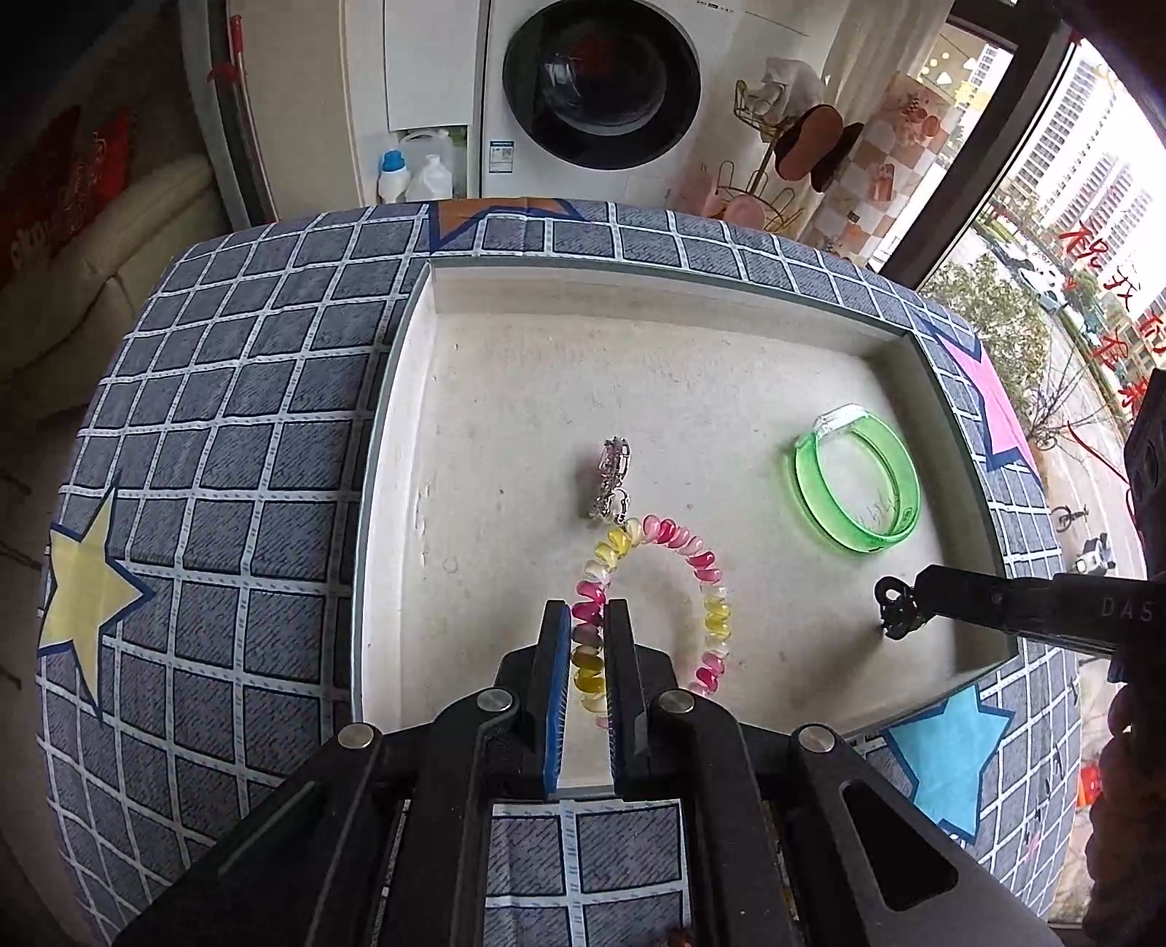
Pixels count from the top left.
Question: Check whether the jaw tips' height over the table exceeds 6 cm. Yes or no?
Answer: no

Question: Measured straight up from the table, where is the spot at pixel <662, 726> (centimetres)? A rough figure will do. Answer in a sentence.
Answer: It's 8 cm up.

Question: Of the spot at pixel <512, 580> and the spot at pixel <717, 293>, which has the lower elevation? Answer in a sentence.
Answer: It's the spot at pixel <512, 580>.

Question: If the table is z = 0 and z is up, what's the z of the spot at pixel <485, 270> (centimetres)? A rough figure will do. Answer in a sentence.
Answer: Its height is 3 cm.

